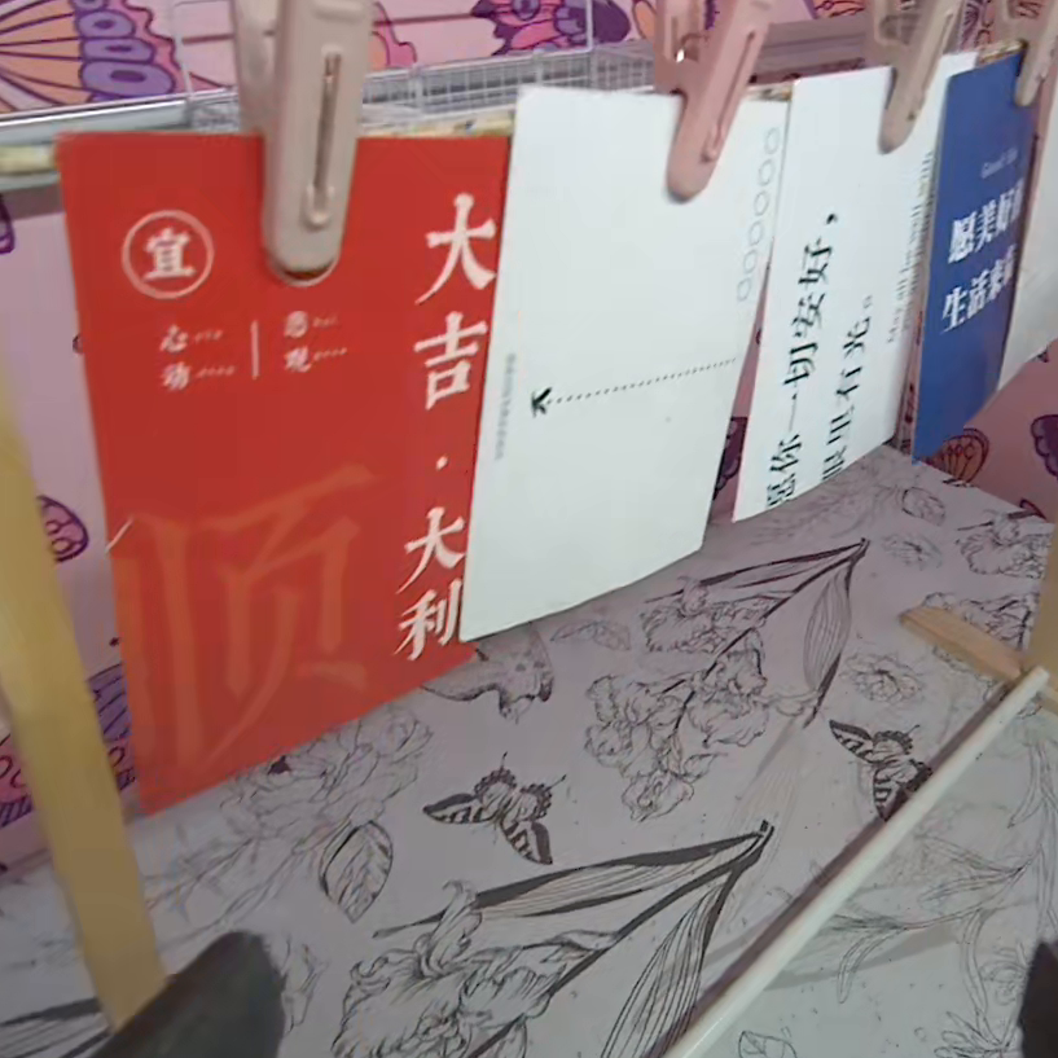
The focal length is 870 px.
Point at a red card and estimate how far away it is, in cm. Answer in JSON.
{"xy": [284, 402], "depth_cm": 17.9}
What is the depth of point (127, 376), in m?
0.16
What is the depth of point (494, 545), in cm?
23.9
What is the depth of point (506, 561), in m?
0.25
